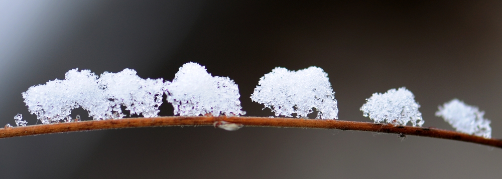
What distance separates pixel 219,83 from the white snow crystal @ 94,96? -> Approx. 2.0 centimetres
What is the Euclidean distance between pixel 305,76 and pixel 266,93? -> Approx. 0.8 centimetres
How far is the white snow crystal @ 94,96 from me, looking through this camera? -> Approx. 5.8 centimetres
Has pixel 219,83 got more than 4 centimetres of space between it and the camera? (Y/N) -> Y
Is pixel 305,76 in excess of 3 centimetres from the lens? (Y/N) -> Y
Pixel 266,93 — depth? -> Approx. 6.3 centimetres
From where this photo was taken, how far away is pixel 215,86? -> Approx. 5.9 centimetres
